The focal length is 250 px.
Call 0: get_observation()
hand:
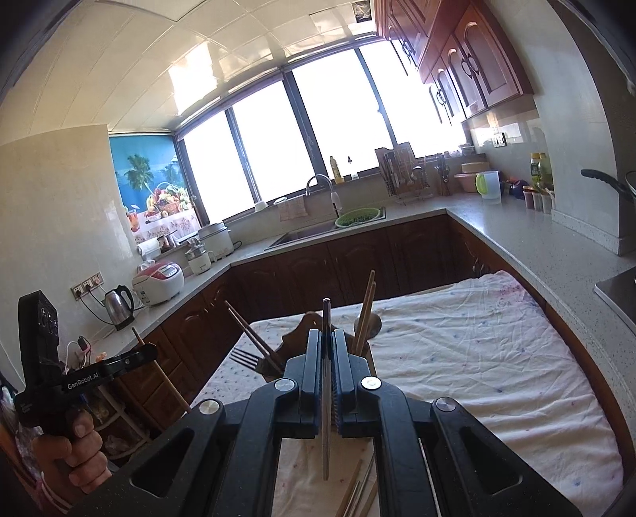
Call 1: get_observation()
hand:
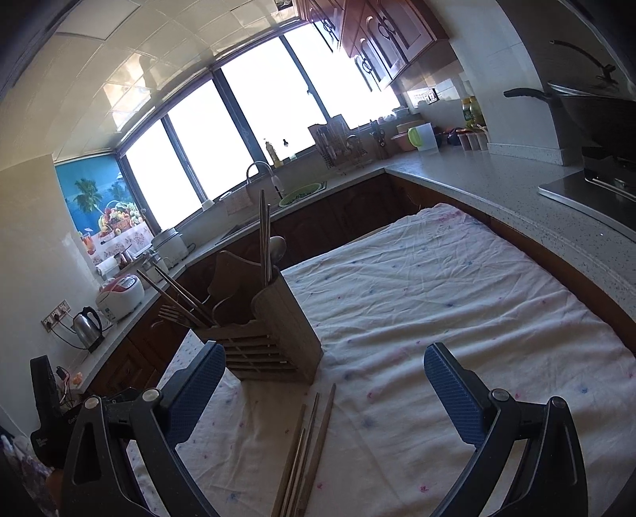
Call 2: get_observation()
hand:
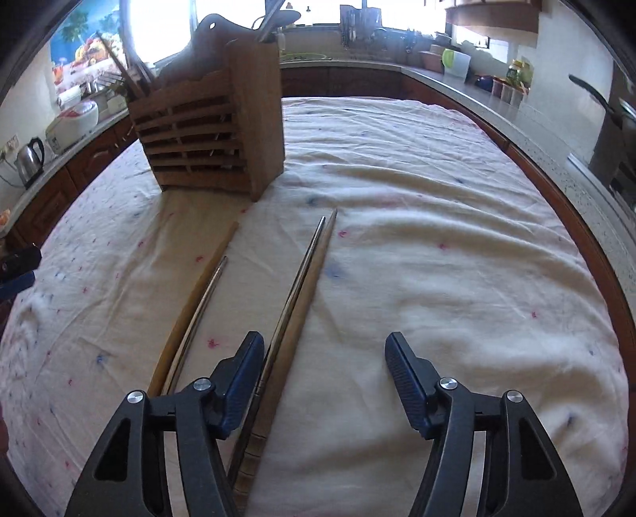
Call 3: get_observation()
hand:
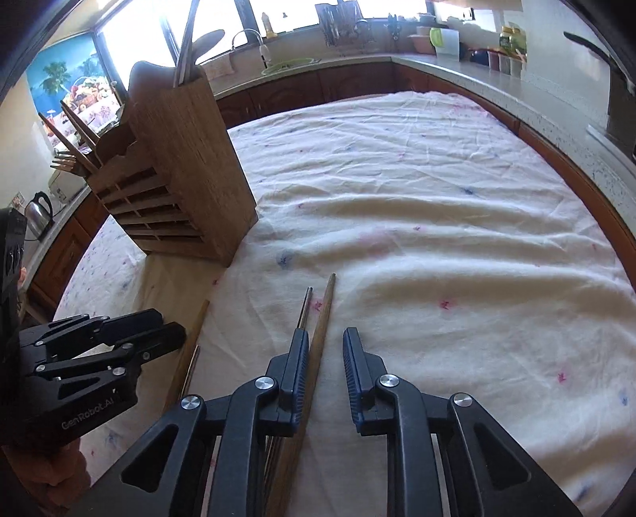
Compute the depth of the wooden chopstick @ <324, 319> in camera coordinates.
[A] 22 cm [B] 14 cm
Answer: B
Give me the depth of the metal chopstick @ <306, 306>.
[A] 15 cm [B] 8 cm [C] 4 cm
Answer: A
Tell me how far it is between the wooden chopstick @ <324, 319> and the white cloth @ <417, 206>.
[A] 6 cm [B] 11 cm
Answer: B
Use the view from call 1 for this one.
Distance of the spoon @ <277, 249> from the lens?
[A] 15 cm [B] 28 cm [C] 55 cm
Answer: B
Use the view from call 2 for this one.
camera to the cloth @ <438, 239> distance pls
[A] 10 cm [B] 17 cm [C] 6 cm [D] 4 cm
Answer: B
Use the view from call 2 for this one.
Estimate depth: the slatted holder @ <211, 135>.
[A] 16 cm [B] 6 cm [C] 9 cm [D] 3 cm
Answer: A
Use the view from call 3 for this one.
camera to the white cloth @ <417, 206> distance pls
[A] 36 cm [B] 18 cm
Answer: B
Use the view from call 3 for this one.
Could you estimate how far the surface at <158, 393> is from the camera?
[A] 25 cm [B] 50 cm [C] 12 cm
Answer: C
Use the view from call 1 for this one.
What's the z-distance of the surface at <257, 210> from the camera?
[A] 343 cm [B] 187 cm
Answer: B
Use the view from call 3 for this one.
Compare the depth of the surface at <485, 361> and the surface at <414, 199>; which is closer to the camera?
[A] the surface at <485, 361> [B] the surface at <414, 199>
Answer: A
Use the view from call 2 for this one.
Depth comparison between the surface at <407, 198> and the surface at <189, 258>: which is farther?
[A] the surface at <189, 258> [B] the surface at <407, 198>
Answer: B
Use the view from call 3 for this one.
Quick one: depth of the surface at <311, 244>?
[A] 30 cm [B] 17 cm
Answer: B
